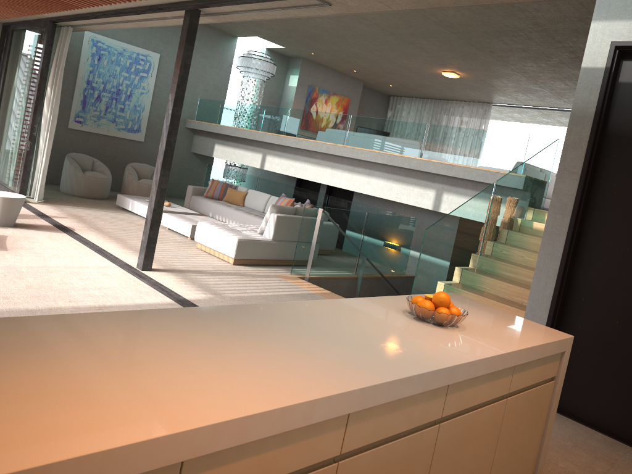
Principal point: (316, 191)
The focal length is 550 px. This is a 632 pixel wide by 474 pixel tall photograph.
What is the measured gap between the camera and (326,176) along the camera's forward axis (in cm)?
1028

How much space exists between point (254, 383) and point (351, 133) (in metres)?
8.46

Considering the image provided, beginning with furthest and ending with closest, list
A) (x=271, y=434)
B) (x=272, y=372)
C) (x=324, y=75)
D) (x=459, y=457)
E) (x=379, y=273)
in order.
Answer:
(x=324, y=75) → (x=379, y=273) → (x=459, y=457) → (x=272, y=372) → (x=271, y=434)

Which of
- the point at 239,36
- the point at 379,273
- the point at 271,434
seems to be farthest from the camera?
the point at 239,36

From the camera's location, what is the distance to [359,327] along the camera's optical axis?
239 centimetres

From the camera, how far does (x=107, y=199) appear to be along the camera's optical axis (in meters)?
11.0

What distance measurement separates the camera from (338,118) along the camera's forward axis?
1011 centimetres

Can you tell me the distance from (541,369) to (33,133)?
8.35 metres

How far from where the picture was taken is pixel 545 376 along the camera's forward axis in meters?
2.93

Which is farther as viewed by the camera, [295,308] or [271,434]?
[295,308]

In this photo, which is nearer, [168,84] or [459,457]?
[459,457]

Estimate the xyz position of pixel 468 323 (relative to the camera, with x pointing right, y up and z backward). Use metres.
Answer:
(0.80, -0.70, -2.87)

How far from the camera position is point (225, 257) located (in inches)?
292

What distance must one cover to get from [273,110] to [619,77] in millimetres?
7822

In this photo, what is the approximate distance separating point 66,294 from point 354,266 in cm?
453

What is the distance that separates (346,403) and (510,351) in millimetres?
1141

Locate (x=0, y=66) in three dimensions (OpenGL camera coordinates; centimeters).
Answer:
(-597, 235, -1032)

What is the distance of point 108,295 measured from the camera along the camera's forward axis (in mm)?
5045

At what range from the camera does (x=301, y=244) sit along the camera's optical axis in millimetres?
7484

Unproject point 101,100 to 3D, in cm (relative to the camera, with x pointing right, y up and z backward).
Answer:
(-464, 197, -1179)

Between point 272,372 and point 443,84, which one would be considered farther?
point 443,84

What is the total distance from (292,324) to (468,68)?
10994 millimetres

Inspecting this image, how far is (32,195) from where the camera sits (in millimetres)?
9232
